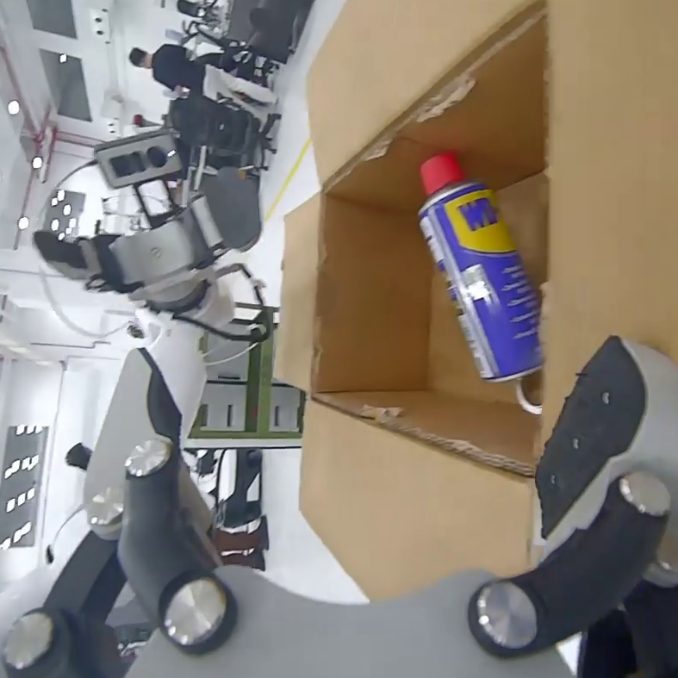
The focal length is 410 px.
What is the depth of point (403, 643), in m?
0.054
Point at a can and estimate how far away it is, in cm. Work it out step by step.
Pixel: (482, 279)
Endpoints: (436, 155), (526, 376)
Size in pixels = √((526 - 436)² + (376 - 155)²) = 239 px
True size ≈ 19.6 cm
Depth = focal length × true size / size in pixels = 410 × 19.6 / 239 = 33.6 cm
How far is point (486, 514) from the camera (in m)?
0.209
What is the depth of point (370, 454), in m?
0.317
